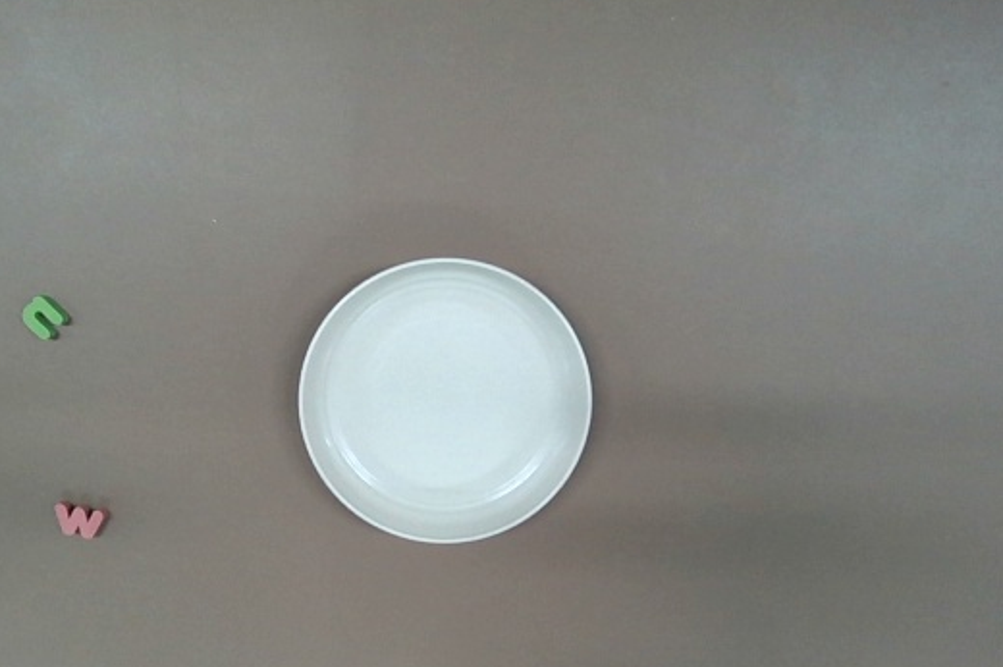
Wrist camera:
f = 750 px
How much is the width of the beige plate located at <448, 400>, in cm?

I'd estimate 20.0 cm.

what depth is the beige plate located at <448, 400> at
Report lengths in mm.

It's about 526 mm away.

